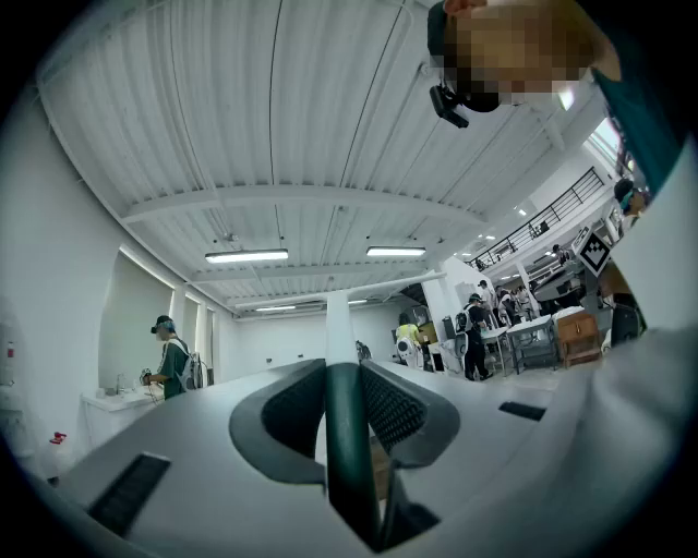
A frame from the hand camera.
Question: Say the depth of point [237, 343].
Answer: 4747 mm.

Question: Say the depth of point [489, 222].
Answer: 2617 mm.

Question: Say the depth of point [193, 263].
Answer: 2423 mm.

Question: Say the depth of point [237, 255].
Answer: 2029 mm.

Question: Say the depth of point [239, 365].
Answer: 4504 mm.

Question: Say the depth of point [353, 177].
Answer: 1690 mm.

